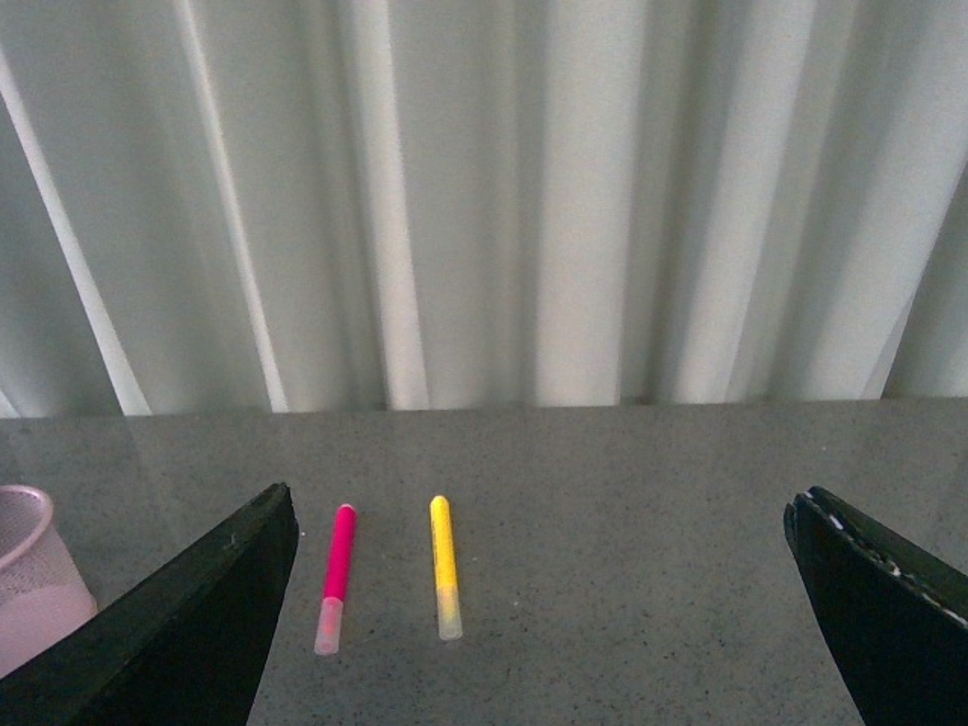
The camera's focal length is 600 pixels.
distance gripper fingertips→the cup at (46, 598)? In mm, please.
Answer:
421 millimetres
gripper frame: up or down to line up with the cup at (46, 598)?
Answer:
Down
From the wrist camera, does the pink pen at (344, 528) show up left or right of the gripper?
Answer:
Left
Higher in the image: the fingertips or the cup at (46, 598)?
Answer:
The fingertips
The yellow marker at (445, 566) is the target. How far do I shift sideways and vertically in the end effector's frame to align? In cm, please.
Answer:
3.8 centimetres to the left, then 28.5 centimetres down
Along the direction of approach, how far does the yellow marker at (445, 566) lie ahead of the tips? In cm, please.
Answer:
24.3 centimetres
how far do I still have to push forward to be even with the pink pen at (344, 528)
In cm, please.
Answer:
28.2 centimetres
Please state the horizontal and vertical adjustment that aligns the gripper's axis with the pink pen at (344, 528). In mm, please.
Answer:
123 millimetres to the left, then 286 millimetres down
